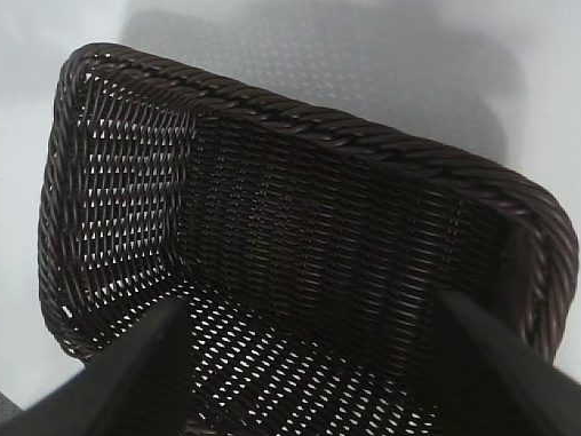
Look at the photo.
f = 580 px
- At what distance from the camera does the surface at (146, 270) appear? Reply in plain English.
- Depth: 40 centimeters.
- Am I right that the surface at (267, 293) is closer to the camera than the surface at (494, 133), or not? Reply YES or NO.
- NO.
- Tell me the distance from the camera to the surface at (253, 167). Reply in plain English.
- About 37 centimeters from the camera.
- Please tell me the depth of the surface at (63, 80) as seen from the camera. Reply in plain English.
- Roughly 33 centimeters from the viewpoint.
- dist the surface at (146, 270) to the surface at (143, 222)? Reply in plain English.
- It's about 3 centimeters.
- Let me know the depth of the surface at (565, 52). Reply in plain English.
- It's roughly 29 centimeters from the lens.
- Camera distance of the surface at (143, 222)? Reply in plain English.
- Depth: 39 centimeters.
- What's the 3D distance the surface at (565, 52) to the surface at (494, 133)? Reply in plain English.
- 5 centimeters
